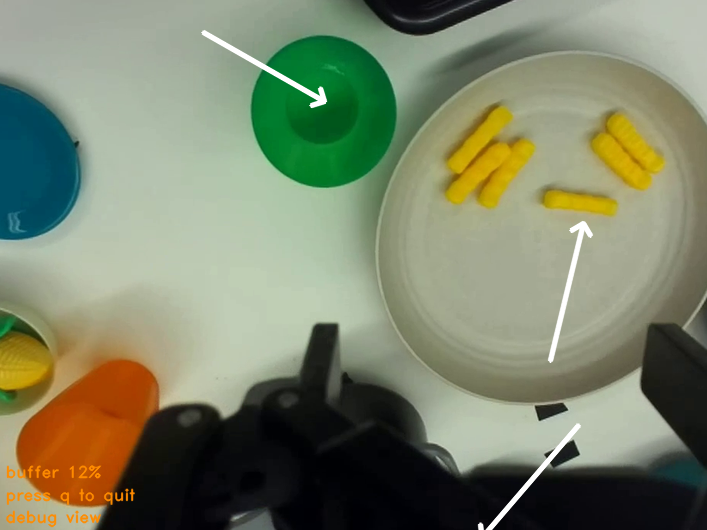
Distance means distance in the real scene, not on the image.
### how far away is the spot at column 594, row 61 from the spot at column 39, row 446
16.4in

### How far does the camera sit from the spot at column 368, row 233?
15.9in

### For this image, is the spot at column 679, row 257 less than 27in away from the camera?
yes

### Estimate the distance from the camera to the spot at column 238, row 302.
16.4in

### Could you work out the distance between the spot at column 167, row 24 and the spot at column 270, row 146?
4.5in

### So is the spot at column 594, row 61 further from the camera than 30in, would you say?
no

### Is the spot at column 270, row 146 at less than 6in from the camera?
no

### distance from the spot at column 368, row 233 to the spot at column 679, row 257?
9.2in

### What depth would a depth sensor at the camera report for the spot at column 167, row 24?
14.0in

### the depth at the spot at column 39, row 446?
14.0in

